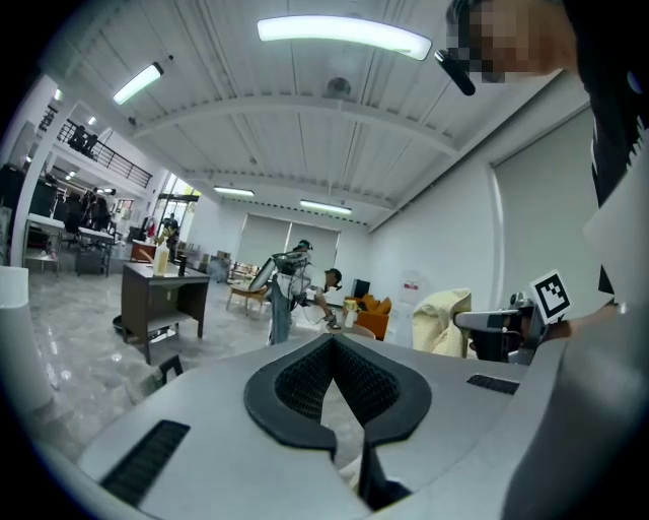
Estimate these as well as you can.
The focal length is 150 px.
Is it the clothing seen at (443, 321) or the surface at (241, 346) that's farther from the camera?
The surface at (241, 346)
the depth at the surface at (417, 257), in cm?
Around 231.5 cm
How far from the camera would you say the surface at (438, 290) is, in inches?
Around 66.1 in
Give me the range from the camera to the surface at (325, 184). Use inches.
Around 123.3 in
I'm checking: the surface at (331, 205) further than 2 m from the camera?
Yes
